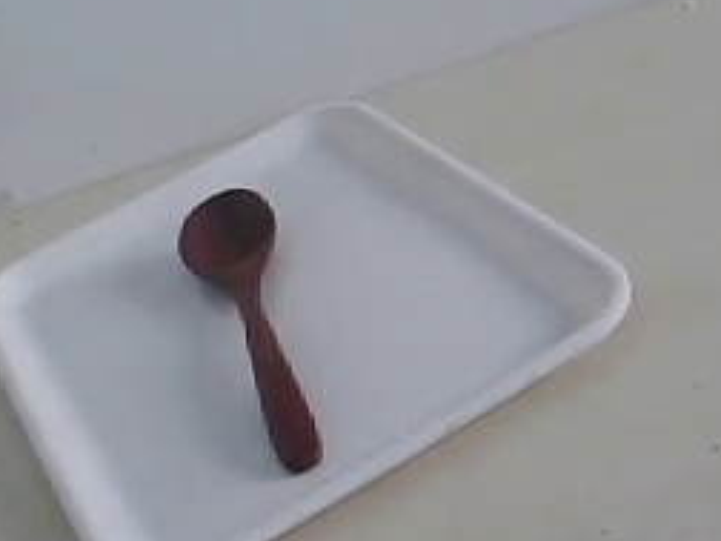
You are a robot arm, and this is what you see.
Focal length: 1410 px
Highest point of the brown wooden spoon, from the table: 0.8 inches.
